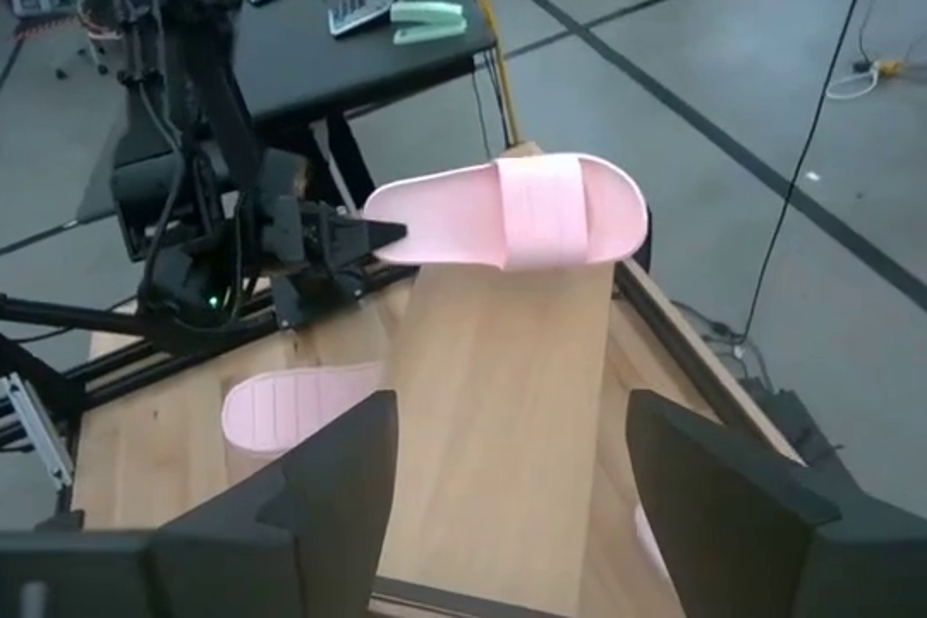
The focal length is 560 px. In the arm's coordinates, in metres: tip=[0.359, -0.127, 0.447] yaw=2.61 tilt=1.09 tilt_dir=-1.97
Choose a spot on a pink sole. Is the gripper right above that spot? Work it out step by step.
Pink sole: pixel (447, 205)
Going straight down, the gripper lands: below the image
Offset right in the image ≈ -0.083 m
Offset up in the image ≈ 0.349 m
Image right, in the arm's axes = (cos(yaw), sin(yaw)) = (cos(2.61), sin(2.61)) = (-0.862, 0.507)
Image up, in the arm's axes = (-sin(yaw), cos(yaw)) = (-0.507, -0.862)
Move = offset right × image right + offset up × image up = -0.083 × (-0.862, 0.507) + 0.349 × (-0.507, -0.862) = (-0.105, -0.343) m
New position = tip + move = (0.359, -0.127) + (-0.105, -0.343) = (0.254, -0.470) m
Distance to move = √((-0.105)² + (-0.343)²) = 0.359 m
Lined up (within 0.02 m)? 0.359 ≥ 0.02, so no
